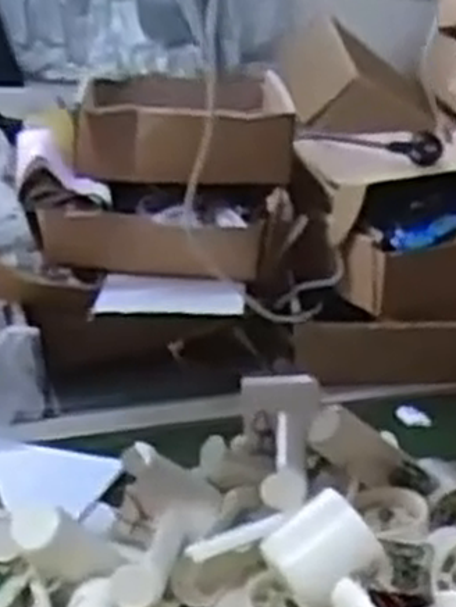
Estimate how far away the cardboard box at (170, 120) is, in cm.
111.5
